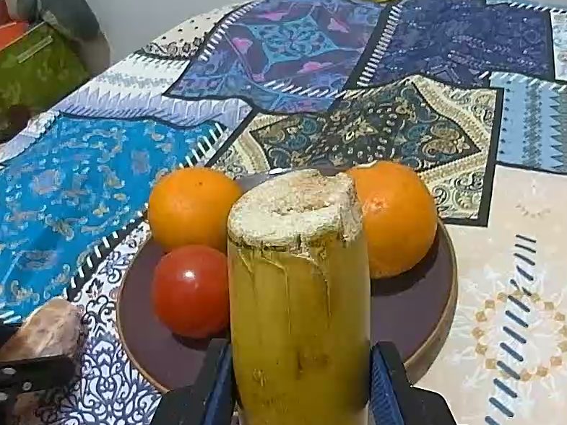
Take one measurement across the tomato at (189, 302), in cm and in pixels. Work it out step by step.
True size ≈ 4.9 cm
Endpoints: (189, 245), (189, 340)
Apparent size = 340 - 245 = 95 px
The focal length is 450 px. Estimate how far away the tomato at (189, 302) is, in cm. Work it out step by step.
Distance = focal length · true size / apparent size = 450 · 4.9 / 95 = 23.2 cm
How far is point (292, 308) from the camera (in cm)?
9.7
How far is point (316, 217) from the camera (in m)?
0.099
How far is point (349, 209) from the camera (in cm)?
10.4
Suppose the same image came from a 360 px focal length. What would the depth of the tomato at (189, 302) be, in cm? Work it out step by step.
Distance = focal length · true size / apparent size = 360 · 4.9 / 95 = 18.6 cm
